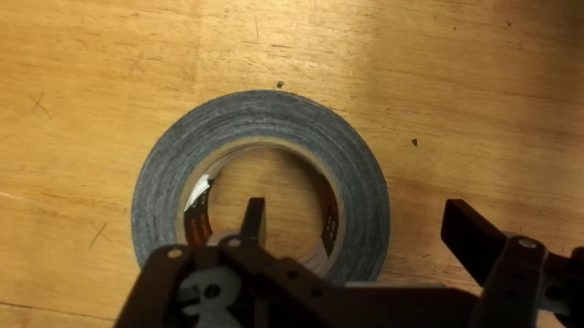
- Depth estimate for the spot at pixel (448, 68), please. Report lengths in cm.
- 21.2cm, roughly.
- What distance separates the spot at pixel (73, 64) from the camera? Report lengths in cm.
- It's roughly 21.0cm from the lens.
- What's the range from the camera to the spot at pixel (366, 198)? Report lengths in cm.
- Estimated at 16.9cm.
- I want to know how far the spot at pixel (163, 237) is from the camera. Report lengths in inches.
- The depth is 6.5in.
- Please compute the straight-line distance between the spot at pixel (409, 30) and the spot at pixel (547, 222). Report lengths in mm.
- They're about 151mm apart.
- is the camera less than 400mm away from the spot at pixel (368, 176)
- Yes.
